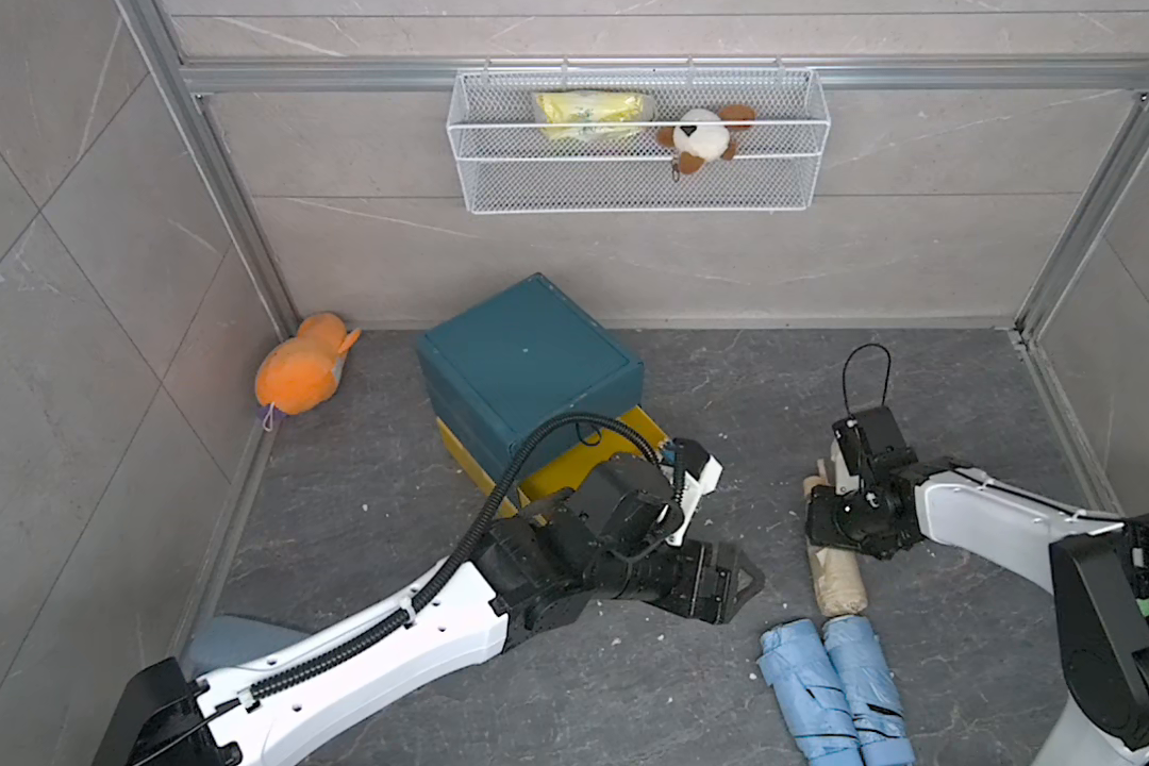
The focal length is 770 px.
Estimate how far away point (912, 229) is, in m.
1.14
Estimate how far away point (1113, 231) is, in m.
1.09
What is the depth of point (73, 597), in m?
0.76
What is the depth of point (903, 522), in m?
0.72
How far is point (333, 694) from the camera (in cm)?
45.0
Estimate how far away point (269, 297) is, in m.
1.19
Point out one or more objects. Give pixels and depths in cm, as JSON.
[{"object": "orange plush toy", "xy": [297, 377], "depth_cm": 107.6}, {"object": "brown white plush dog", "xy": [697, 137], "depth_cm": 87.0}, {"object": "yellow packet in basket", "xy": [587, 118], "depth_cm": 85.3}]
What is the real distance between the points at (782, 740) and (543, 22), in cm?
85.1
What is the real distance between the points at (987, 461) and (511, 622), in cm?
80.6
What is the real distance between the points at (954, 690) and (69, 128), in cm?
112.3
